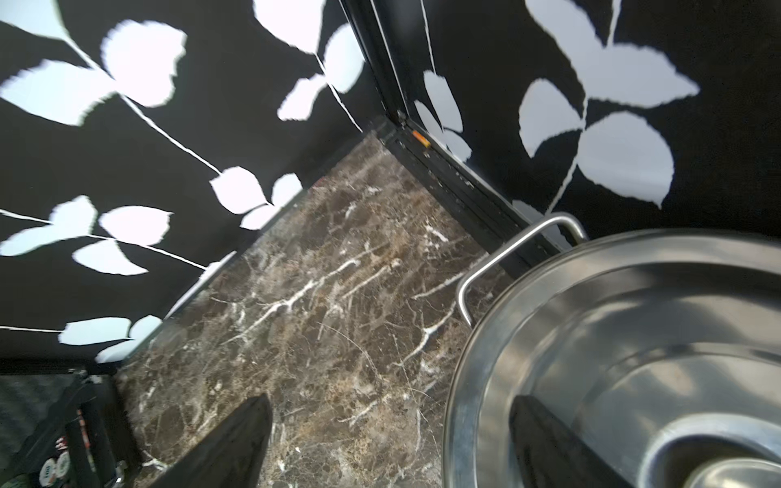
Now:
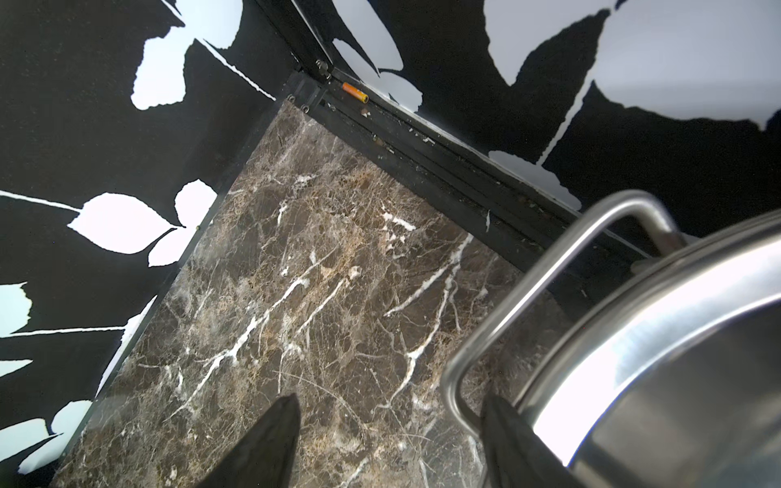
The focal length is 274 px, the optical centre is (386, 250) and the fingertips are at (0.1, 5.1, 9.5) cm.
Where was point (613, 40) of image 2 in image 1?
[587, 145]
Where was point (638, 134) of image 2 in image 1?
[601, 201]
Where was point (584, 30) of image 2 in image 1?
[571, 136]
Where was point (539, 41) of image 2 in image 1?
[548, 135]
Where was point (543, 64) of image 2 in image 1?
[550, 149]
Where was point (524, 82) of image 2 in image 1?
[539, 157]
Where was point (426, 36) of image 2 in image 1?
[481, 116]
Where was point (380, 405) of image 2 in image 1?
[395, 363]
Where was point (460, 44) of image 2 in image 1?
[502, 125]
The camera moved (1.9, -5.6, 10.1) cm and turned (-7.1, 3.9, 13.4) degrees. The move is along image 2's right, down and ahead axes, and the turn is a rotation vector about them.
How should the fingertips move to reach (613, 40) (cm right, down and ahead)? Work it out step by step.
In image 1: (587, 145)
Lens distortion: small
With the camera's turn undone = (587, 145) rotated by (7.1, -3.9, -13.4) degrees = (538, 66)
Disparity in x = 538 - 613 = -75 px
Pixels from centre = 538 - 386 = 152 px
Depth = (focal length * move right - pixels from centre * move ahead) / disparity = (274 * 1.9 - 152 * 10.1) / (-75) = (520.6 - 1535.2) / (-75) = -1014.6 / (-75) = 13.5 cm
Right of the camera ~ 11.2 cm
Down from the camera ~ -9.6 cm
Offset = (right, down, depth) - fingertips = (11.2, -9.6, 13.5) - (0.1, 5.1, 9.5) = (11.1, -14.7, 4.0) cm
Between the fingers? no
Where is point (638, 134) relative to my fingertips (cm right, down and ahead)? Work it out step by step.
In image 1: (601, 201)
Lens distortion: small
With the camera's turn undone = (601, 201) rotated by (7.1, -3.9, -13.4) degrees = (560, 122)
Disparity in x = 560 - 638 = -78 px
Pixels from centre = 560 - 386 = 174 px
Depth = (focal length * move right - pixels from centre * move ahead) / disparity = (274 * 1.9 - 174 * 10.1) / (-78) = (520.6 - 1757.4) / (-78) = -1236.8 / (-78) = 15.9 cm
Right of the camera ~ 14.6 cm
Down from the camera ~ -6.3 cm
Offset = (right, down, depth) - fingertips = (14.6, -6.3, 15.9) - (0.1, 5.1, 9.5) = (14.5, -11.4, 6.4) cm
Between the fingers? no
